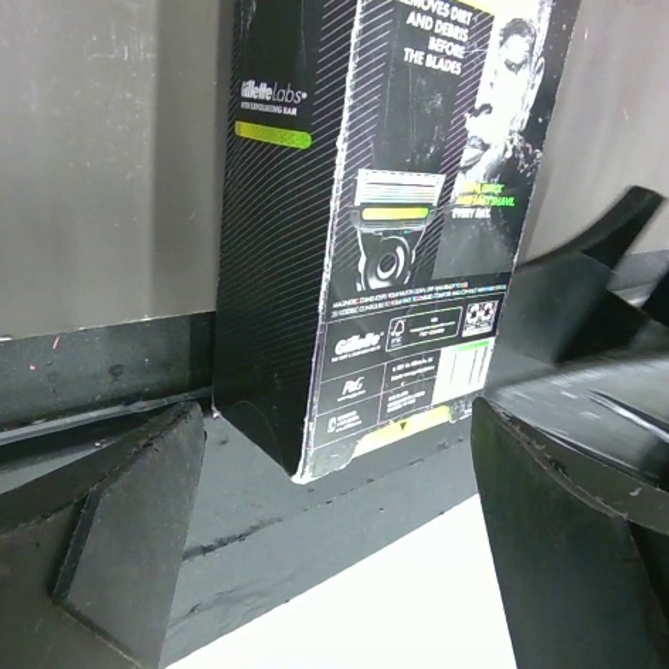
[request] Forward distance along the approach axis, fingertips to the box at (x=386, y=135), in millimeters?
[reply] 49 millimeters
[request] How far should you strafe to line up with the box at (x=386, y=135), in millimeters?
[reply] 12 millimeters to the right
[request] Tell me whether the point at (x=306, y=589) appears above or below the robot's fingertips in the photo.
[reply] below
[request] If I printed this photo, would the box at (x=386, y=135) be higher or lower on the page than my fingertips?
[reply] higher
